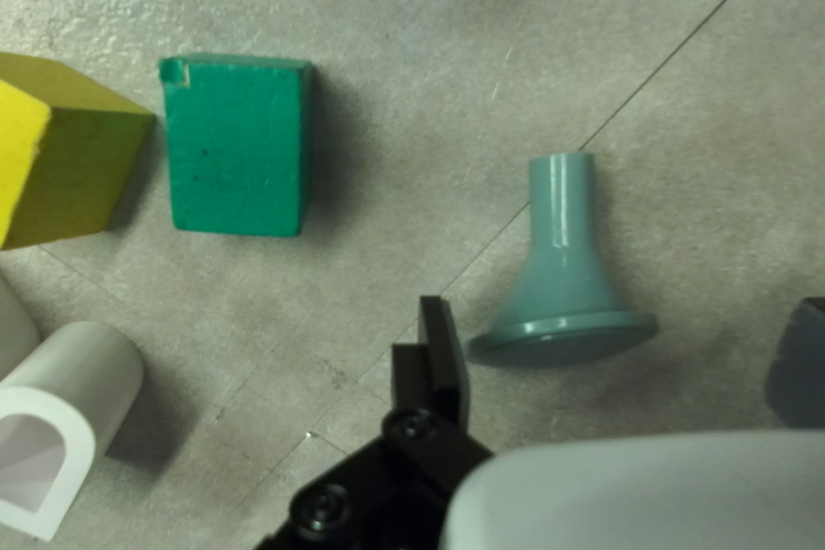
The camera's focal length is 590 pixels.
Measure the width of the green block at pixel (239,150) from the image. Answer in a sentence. A grasp on the green block at pixel (239,150) requires a jaw opening of about 1.3 in.
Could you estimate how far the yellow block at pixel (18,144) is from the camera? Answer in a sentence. From where the picture was taken, the yellow block at pixel (18,144) is about 5.3 in away.
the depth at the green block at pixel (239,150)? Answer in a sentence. The distance from the camera to the green block at pixel (239,150) is 5.5 in.
